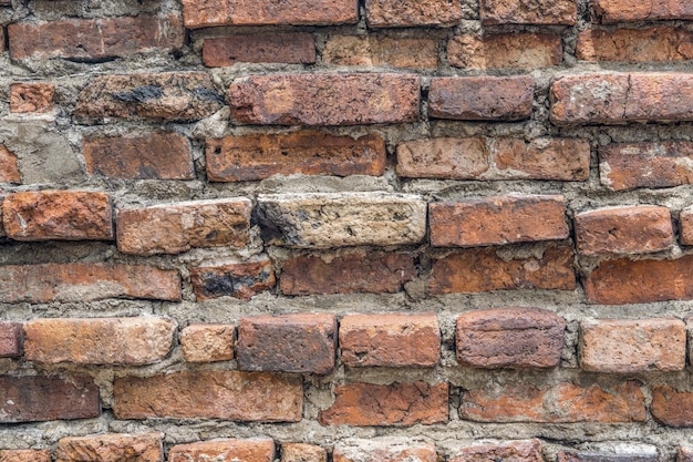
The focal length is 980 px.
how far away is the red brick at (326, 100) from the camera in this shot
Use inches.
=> 50 in
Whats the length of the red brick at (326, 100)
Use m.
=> 0.24 m
